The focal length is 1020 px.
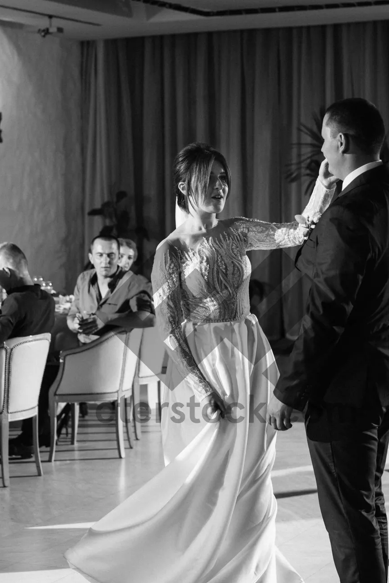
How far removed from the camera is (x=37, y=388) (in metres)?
5.82

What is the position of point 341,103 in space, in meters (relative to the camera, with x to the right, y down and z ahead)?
(0.42, -0.54, 2.92)

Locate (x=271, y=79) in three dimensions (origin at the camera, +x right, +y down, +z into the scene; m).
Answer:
(0.89, -2.44, 11.81)

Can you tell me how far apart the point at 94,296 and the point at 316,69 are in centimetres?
567

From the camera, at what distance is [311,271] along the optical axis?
2888 mm

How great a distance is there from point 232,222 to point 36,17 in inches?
308

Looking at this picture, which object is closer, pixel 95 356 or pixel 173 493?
pixel 173 493

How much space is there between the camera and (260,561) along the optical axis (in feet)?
10.5

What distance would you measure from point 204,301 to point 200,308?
0.03 metres

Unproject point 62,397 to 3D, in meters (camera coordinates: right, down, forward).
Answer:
(-0.80, 0.64, 6.18)

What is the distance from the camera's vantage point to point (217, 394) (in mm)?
3176

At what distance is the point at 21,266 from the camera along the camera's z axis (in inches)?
240

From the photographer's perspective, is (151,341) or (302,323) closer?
(302,323)

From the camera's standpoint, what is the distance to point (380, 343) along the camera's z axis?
112 inches

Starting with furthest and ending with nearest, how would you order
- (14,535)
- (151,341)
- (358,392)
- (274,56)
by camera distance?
1. (274,56)
2. (151,341)
3. (14,535)
4. (358,392)

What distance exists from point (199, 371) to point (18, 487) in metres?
2.75

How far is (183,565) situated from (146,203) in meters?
9.52

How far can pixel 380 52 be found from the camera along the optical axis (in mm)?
11272

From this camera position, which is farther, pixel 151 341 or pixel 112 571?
pixel 151 341

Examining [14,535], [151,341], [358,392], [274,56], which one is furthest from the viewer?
[274,56]

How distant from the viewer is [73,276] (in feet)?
41.4

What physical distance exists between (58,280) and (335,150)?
962 centimetres

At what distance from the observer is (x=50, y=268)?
12169mm
